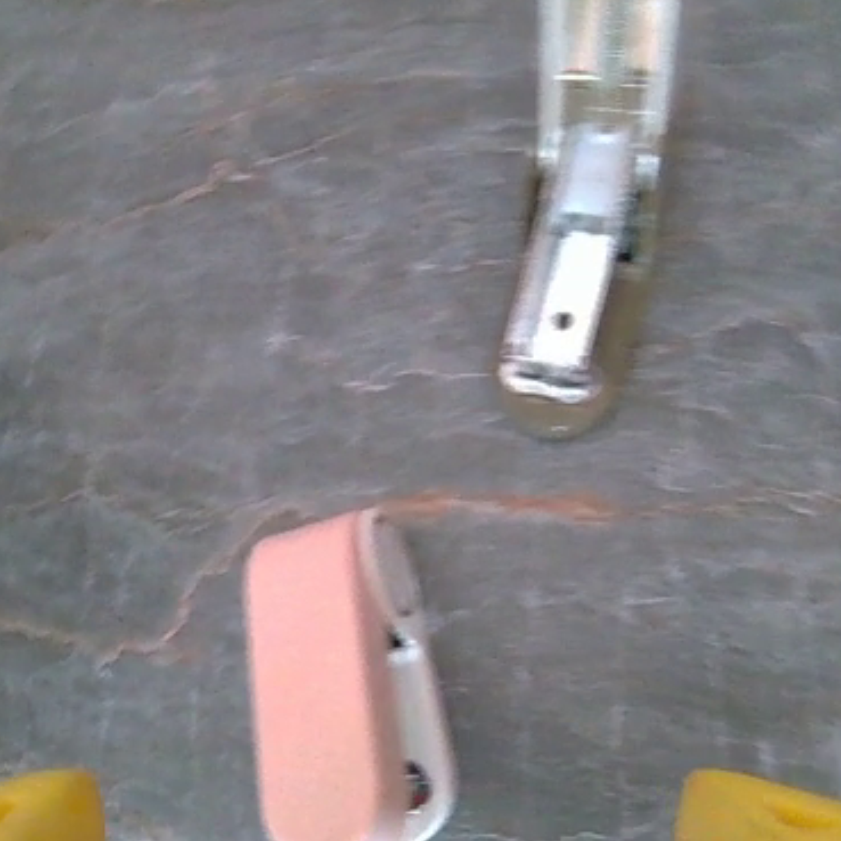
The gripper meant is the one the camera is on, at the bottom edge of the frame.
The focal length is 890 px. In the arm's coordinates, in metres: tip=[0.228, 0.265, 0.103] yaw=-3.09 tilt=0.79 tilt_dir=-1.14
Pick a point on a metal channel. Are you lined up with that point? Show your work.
Metal channel: pixel (584, 306)
Spot straight below the gripper: (550, 770)
Error right in the picture ≈ 0.015 m
Error up in the picture ≈ 0.088 m
Picture right, in the arm's axes = (cos(yaw), sin(yaw)) = (cos(-3.09), sin(-3.09)) = (-0.999, -0.052)
Picture up, in the arm's axes = (-sin(yaw), cos(yaw)) = (0.052, -0.999)
Move = error right * picture right + error up * picture up = 0.015 * (-0.999, -0.052) + 0.088 * (0.052, -0.999) = (-0.010, -0.089) m
Goal = tip + move = (0.228, 0.265) + (-0.010, -0.089) = (0.218, 0.176) m
Length of the move = sqrt((-0.010)^2 + (-0.089)^2) = 0.090 m
Lined up (within 0.02 m)? 0.090 >= 0.02, so no
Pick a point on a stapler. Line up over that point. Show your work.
Stapler: pixel (336, 693)
Spot straight below the gripper: (550, 770)
Error right in the picture ≈ -0.029 m
Error up in the picture ≈ 0.014 m
Picture right, in the arm's axes = (cos(yaw), sin(yaw)) = (cos(-3.09), sin(-3.09)) = (-0.999, -0.052)
Picture up, in the arm's axes = (-sin(yaw), cos(yaw)) = (0.052, -0.999)
Move = error right * picture right + error up * picture up = -0.029 * (-0.999, -0.052) + 0.014 * (0.052, -0.999) = (0.030, -0.012) m
Goal = tip + move = (0.228, 0.265) + (0.030, -0.012) = (0.258, 0.253) m
Length of the move = sqrt(0.030^2 + (-0.012)^2) = 0.032 m
Lined up already (within 0.02 m)? 0.032 >= 0.02, so no
